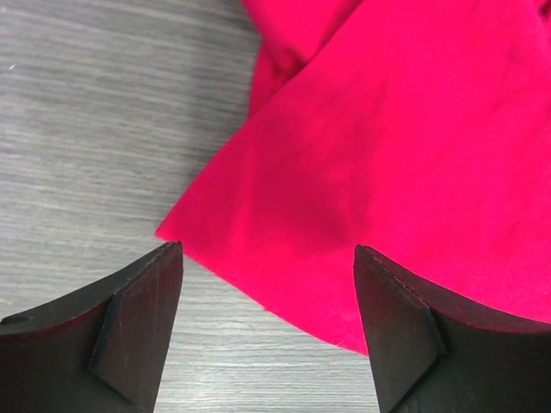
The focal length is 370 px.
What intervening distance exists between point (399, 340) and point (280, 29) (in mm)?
111

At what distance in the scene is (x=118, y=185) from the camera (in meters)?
0.158

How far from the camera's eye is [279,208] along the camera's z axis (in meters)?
0.163

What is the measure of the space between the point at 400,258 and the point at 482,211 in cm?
4.4

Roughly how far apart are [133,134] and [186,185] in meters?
0.030

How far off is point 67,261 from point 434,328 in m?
0.154

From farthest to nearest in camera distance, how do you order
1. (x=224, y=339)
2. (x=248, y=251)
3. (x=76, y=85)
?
(x=224, y=339) → (x=248, y=251) → (x=76, y=85)

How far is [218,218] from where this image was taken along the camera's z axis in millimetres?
163

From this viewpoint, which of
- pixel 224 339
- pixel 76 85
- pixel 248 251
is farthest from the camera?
pixel 224 339

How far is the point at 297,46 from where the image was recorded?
13.9 centimetres

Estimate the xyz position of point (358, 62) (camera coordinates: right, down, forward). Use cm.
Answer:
(3.2, -5.6, 14.4)

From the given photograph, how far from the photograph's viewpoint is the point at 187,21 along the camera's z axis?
0.142 metres

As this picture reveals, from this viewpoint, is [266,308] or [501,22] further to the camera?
[266,308]

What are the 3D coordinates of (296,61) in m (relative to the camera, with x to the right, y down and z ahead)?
(0.008, -0.056, 0.143)

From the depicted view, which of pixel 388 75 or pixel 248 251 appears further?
pixel 248 251

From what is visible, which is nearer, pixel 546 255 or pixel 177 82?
pixel 177 82

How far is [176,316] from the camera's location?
0.184m

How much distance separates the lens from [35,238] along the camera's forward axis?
0.160 m

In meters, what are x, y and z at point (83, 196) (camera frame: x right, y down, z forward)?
(-0.081, -0.004, 0.157)

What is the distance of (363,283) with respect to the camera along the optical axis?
0.134 m

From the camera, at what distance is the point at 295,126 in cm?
15.1

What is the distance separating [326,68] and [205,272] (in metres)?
0.106
